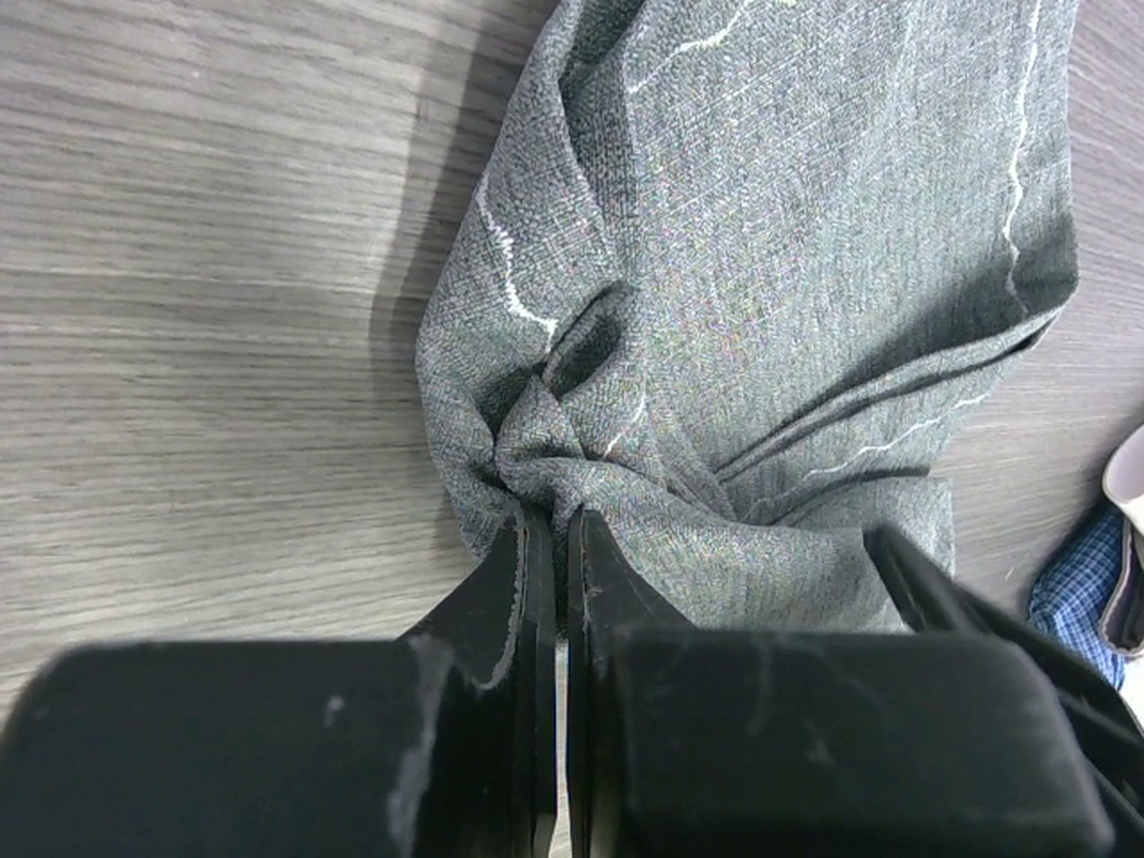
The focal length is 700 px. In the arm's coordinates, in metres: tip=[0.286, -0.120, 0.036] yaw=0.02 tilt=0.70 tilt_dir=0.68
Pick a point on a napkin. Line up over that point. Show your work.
Napkin: pixel (787, 233)
Spot straight below the gripper: (499, 468)
Gap right in the image ≈ 0.085 m
Gap up in the image ≈ 0.047 m
Image right, in the arm's axes = (cos(yaw), sin(yaw)) = (cos(0.02), sin(0.02)) = (1.000, 0.020)
Image up, in the arm's axes = (-sin(yaw), cos(yaw)) = (-0.020, 1.000)
Move = gap right · image right + gap up · image up = 0.085 · (1.000, 0.020) + 0.047 · (-0.020, 1.000) = (0.084, 0.049) m
New position = tip + move = (0.286, -0.120) + (0.084, 0.049) = (0.370, -0.071) m
Distance to move = √(0.084² + 0.049²) = 0.097 m
Lined up before moving (within 0.02 m)? 0.097 ≥ 0.02, so no
